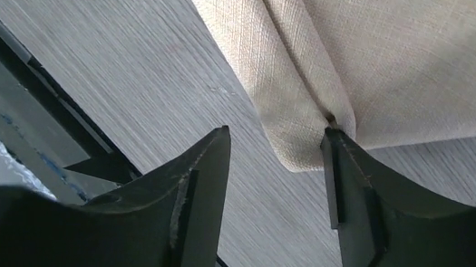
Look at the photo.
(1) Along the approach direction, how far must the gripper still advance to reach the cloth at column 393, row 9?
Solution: ~1.7 cm
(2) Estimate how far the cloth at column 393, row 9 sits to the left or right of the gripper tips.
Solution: 3.9 cm right
